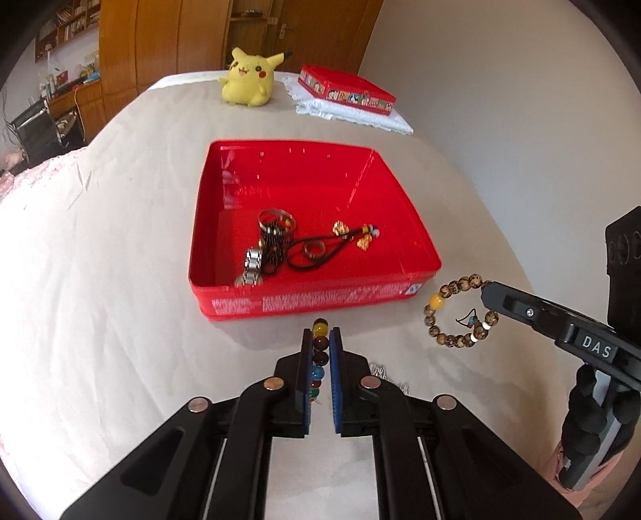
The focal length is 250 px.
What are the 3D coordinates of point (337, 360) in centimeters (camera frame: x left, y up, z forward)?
(-0.6, -3.4, 9.1)

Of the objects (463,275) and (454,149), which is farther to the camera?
(454,149)

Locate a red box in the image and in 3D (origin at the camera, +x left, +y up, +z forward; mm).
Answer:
(346,90), at (-69, 489, 527)

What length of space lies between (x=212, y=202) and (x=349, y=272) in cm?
19.3

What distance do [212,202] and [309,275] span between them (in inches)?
5.99

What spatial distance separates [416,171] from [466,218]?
15.0 centimetres

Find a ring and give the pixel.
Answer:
[384,375]

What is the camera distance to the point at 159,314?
211 mm

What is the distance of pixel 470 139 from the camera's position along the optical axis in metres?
0.967

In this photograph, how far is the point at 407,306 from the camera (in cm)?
28.6

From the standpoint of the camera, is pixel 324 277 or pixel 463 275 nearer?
pixel 324 277

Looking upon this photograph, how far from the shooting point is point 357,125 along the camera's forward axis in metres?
0.557

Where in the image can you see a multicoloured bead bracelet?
[320, 343]

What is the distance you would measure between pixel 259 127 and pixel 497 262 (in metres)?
0.554

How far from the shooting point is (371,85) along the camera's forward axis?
0.648 meters

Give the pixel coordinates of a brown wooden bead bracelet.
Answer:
(452, 315)

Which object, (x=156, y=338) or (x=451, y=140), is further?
(x=451, y=140)

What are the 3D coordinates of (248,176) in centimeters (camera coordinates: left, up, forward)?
(10.8, 14.4, 33.9)

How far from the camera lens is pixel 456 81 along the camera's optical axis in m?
0.913

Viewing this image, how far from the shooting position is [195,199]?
0.981ft

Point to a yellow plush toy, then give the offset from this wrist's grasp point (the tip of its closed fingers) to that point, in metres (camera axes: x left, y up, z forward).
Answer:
(248, 79), offset (0.165, 0.479, 0.286)

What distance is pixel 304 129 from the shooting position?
0.473 meters

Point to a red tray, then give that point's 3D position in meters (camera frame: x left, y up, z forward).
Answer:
[320,301], at (0.000, -0.028, 0.232)
